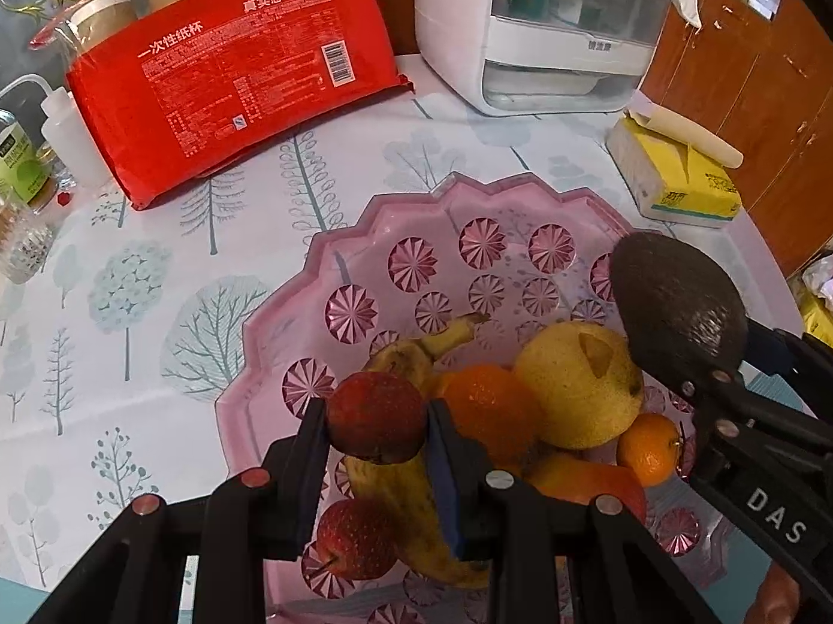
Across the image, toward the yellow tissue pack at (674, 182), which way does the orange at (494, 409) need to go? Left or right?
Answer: right
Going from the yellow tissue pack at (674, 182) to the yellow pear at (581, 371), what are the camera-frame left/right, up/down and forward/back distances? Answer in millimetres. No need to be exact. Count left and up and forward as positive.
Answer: [162, -138, -71]
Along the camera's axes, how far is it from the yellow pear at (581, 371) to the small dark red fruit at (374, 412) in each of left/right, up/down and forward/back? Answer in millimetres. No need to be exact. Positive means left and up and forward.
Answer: [94, -2, -43]
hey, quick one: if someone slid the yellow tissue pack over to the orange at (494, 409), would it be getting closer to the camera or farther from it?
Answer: closer
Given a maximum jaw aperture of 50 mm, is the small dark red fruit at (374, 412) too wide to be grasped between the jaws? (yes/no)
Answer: no
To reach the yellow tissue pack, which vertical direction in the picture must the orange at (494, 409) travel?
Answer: up
